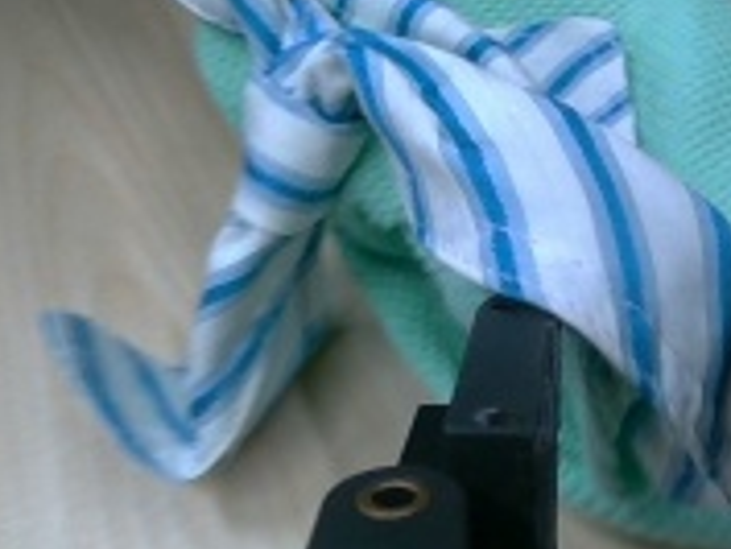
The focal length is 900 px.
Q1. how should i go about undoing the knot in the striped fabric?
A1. loosen it gently a bit at a time instead of yanking on the ends, so the fabric doesn't get pulled tighter.

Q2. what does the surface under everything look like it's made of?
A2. pale wood or a wood-look laminate

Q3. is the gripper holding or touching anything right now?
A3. the tip of the black gripper seems to be right up against the edge of the striped cloth, but it's not clear whether it's gripping it.

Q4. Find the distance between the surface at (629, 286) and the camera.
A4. 89 millimeters

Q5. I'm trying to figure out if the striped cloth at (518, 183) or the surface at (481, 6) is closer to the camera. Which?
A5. the striped cloth at (518, 183)

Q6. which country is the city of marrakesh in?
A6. marrakesh is in morocco.

